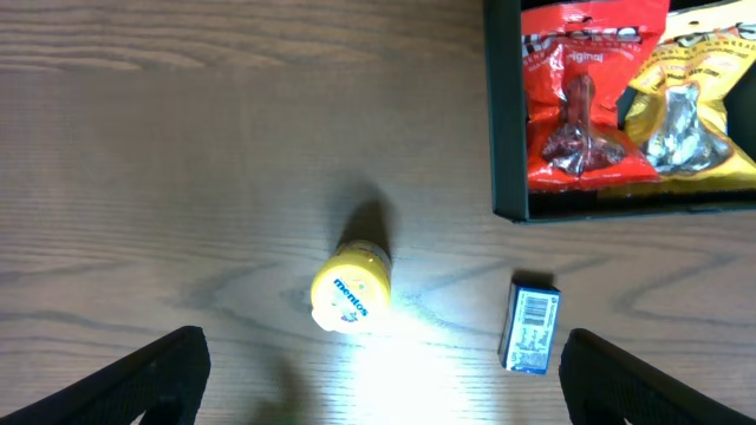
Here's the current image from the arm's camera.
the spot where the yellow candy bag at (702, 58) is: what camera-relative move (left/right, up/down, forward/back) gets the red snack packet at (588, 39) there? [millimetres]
Right 76 millimeters, down 18 millimeters and back 10 millimeters.
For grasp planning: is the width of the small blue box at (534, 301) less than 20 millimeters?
No.
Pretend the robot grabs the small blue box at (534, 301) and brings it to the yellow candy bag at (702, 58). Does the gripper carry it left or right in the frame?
Right.
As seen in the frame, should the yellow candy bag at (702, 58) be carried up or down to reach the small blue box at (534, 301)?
Down.
